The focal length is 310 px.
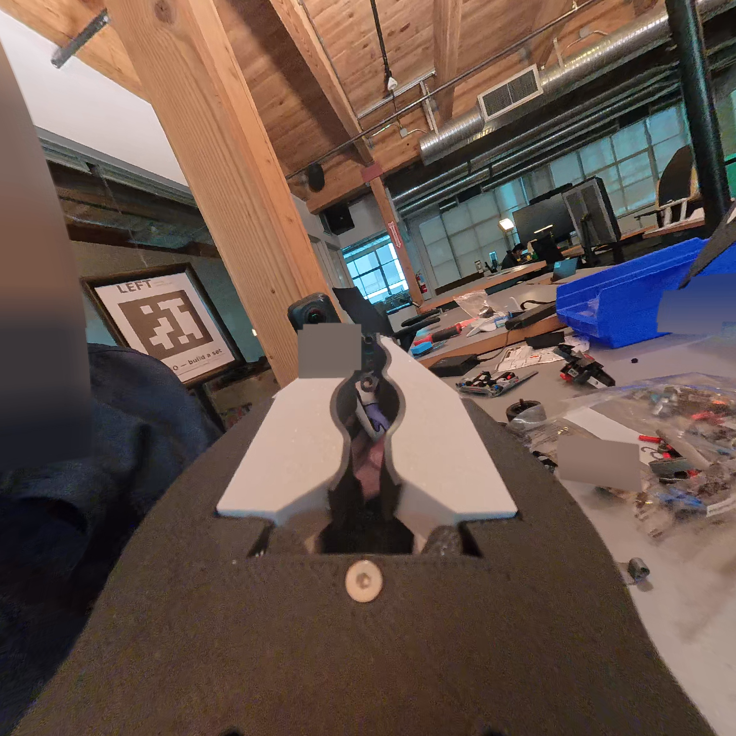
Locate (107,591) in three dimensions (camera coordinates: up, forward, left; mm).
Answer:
(-37, 51, 43)

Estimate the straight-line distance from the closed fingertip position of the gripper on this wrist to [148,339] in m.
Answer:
0.765

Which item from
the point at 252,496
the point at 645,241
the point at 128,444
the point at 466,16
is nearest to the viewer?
the point at 252,496

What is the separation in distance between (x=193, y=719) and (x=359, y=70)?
4793 millimetres

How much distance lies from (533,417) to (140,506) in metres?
0.399

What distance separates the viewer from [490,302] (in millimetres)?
1018

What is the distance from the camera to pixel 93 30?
1705 mm

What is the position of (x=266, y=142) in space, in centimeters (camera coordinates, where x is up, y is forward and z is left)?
(56.8, 77.7, 25.4)

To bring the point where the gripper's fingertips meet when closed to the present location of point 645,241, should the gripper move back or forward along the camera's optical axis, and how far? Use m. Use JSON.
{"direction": "forward", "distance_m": 3.482}

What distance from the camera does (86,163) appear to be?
1.884m

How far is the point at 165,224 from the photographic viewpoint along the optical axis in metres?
2.609

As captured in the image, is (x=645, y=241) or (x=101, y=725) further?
(x=645, y=241)

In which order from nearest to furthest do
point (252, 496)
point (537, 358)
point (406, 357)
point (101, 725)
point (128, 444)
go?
point (101, 725)
point (252, 496)
point (406, 357)
point (128, 444)
point (537, 358)

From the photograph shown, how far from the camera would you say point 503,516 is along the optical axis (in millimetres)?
63

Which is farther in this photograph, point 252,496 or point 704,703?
point 704,703

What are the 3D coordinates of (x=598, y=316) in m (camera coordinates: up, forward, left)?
(0.081, 0.489, -0.365)

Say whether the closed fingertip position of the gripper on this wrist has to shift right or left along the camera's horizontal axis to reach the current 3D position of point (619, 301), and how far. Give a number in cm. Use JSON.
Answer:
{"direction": "right", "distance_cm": 38.6}

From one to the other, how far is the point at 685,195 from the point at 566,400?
10.119 ft

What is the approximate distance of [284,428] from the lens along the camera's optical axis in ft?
0.274

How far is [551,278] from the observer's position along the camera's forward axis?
152.2 centimetres

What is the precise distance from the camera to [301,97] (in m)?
3.423

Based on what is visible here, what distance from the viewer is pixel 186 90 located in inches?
26.28

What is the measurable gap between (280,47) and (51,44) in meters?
1.746

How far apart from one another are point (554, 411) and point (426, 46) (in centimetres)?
482.1

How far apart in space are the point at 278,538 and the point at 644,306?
0.616 metres

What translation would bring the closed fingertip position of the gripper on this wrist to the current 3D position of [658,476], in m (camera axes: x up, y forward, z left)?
(-0.100, 0.091, -0.228)

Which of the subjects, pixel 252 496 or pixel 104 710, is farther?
pixel 252 496
